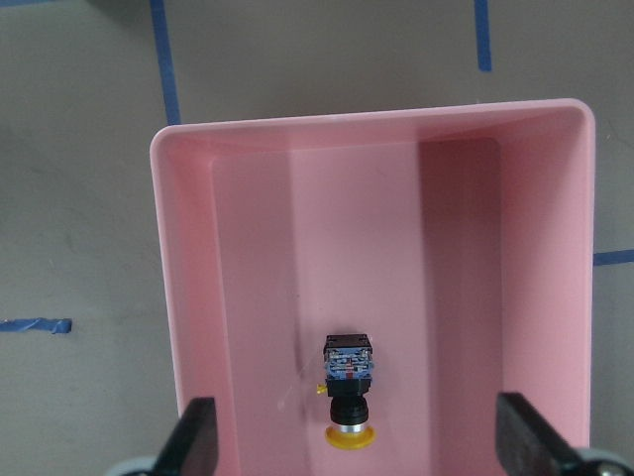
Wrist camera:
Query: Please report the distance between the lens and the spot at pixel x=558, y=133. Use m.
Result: The depth is 0.274 m.
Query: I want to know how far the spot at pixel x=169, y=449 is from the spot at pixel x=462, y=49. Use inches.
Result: My estimate is 12.8 in.
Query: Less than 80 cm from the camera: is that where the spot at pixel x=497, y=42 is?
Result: Yep.
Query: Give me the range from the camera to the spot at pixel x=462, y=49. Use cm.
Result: That's 33.6 cm.
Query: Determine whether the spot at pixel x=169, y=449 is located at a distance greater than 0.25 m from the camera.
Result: Nope.
